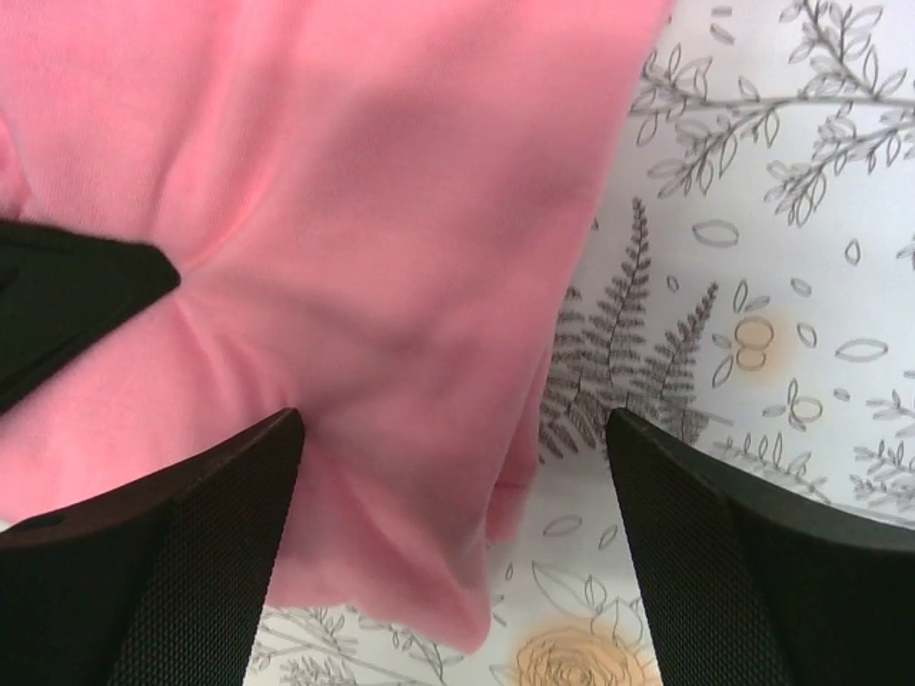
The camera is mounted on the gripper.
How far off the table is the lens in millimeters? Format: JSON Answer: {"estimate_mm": 146}
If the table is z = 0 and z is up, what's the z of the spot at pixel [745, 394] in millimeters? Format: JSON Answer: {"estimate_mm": 0}
